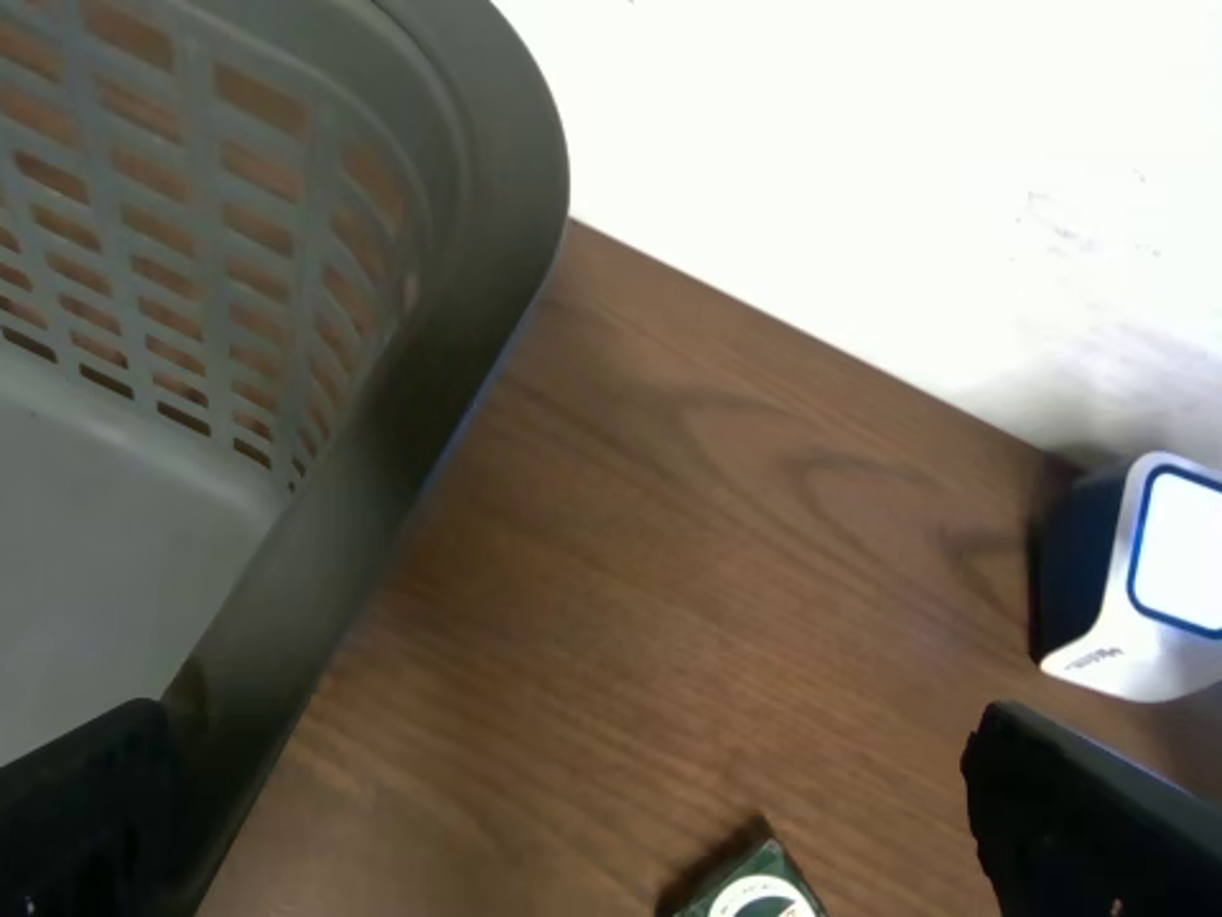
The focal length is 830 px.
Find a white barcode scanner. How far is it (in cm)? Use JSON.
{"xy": [1146, 543], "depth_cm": 43.9}
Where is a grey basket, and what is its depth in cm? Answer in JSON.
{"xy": [151, 233], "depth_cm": 25.8}
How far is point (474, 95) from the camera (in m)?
0.159
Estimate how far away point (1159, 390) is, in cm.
48.1
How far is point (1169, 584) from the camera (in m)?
0.438
